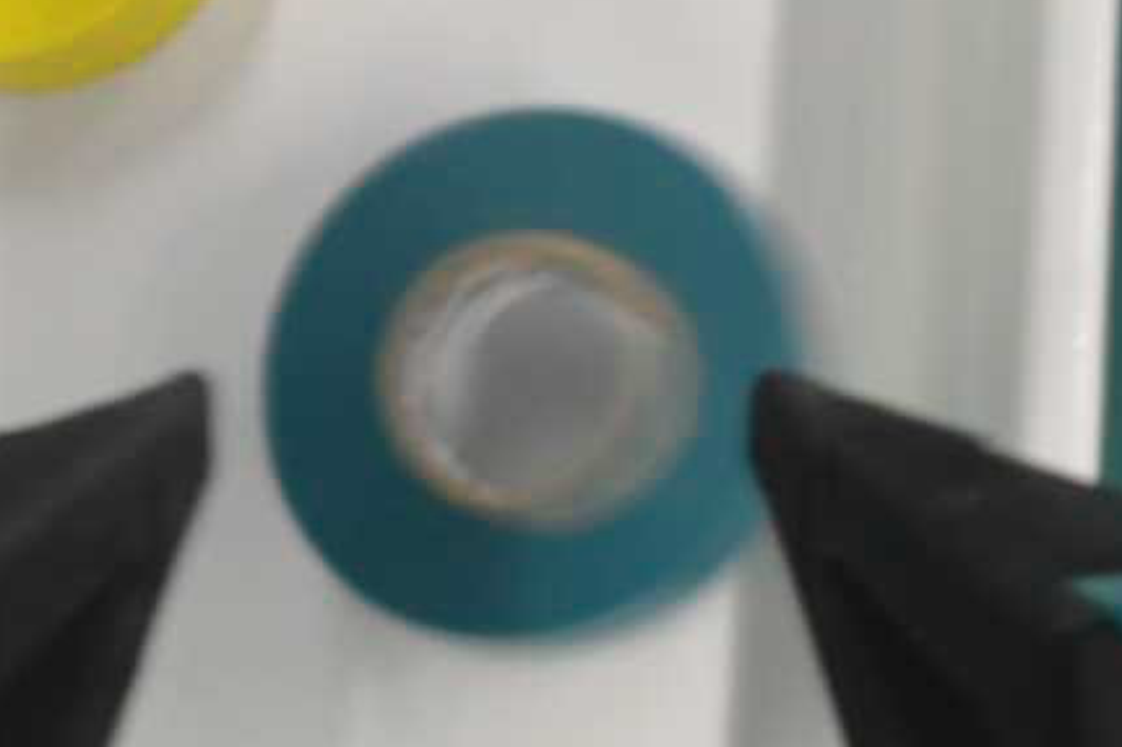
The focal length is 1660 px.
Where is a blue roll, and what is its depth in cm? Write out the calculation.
Position in the image: (594, 178)
Opposite edges: (471, 635), (584, 113)
Apparent size = √((584 − 471)² + (635 − 113)²) = 534 px
Actual size ≈ 6.2 cm
Distance from the camera = focal length × actual size / apparent size = 1660 × 6.2 / 534 = 19.3 cm
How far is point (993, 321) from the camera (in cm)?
20.5
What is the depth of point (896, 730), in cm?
13.2
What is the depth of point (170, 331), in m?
0.254
